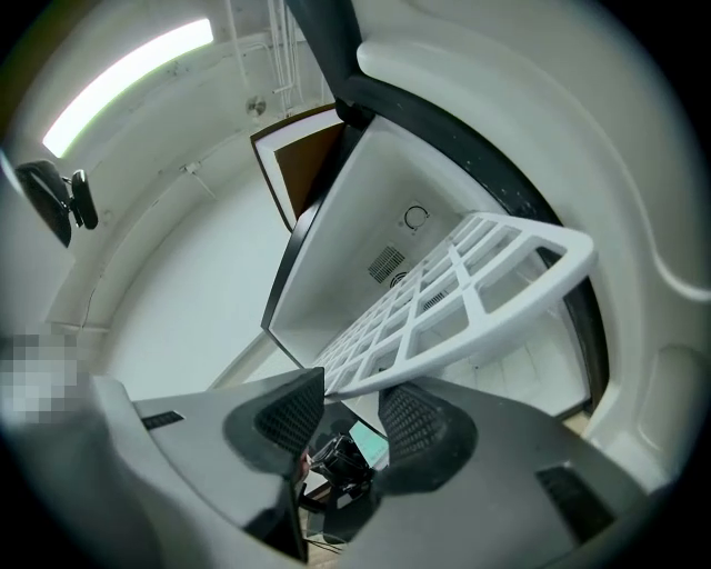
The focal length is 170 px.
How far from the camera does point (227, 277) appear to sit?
3.960 feet

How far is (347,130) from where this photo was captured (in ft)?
0.378

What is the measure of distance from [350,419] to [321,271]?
0.841m

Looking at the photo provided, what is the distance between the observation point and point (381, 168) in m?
0.153

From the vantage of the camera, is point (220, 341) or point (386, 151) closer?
point (386, 151)

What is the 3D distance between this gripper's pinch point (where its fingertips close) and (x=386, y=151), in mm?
175

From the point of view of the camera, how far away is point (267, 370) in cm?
108.5

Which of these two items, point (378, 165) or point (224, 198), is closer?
point (378, 165)

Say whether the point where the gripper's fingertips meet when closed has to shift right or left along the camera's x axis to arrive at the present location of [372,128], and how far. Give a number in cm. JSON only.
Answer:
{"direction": "right", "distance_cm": 2.2}

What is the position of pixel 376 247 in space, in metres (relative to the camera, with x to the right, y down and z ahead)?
(0.048, -0.078, 0.359)

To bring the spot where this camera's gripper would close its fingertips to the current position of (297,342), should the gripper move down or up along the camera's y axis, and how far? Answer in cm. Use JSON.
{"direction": "down", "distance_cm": 7.1}

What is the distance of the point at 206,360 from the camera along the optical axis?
0.990 m

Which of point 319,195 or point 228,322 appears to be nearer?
point 319,195

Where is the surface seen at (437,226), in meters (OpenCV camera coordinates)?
(0.155, -0.107, 0.286)

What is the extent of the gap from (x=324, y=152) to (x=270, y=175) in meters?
0.058

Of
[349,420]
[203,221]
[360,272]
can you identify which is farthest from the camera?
[203,221]

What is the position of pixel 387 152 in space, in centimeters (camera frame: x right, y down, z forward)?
(3.0, -11.8, 12.8)

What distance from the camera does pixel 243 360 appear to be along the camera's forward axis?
1.070 meters

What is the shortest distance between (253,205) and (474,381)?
1.904m

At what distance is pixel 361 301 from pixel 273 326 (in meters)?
0.221

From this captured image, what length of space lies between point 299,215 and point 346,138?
0.091 meters

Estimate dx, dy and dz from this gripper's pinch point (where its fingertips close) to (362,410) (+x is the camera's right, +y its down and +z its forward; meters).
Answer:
(0.025, 0.210, 0.191)

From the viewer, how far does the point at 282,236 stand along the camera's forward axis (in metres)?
1.347

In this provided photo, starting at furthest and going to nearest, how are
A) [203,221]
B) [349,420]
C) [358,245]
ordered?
[203,221], [349,420], [358,245]

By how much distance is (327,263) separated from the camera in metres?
0.268

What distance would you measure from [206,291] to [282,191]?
155.3cm

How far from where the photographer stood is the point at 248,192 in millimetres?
1407
